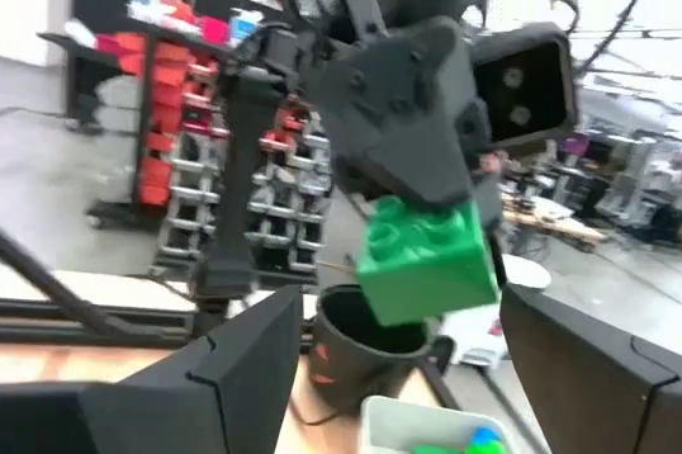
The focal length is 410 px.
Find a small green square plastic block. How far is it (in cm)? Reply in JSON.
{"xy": [426, 277], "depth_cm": 10.1}
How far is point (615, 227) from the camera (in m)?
5.896
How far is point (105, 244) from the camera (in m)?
2.257
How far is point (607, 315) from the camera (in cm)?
350.3
